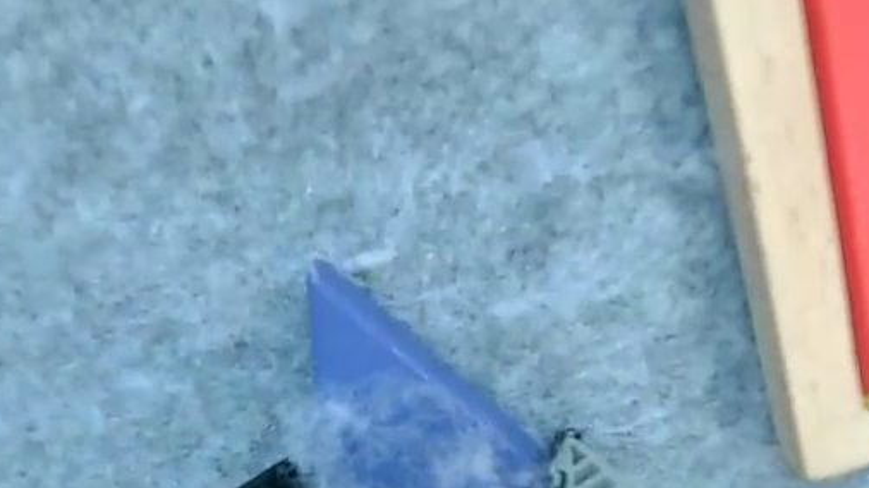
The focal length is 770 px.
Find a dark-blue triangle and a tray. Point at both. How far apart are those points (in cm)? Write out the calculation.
Dark-blue triangle: pixel (407, 444), depth ≈ 10.7 cm
Tray: pixel (751, 236), depth ≈ 9.6 cm
Difference in the image plane ≈ 5.0 cm
Depth difference = 10.7 - 9.6 = 1.1 cm
Total distance = sqrt(difference in the image plane^2 + depth difference^2) = sqrt(5.0^2 + 1.1^2) = 5.1 cm
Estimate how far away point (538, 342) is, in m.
0.108
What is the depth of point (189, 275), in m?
0.105
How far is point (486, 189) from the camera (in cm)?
10.0
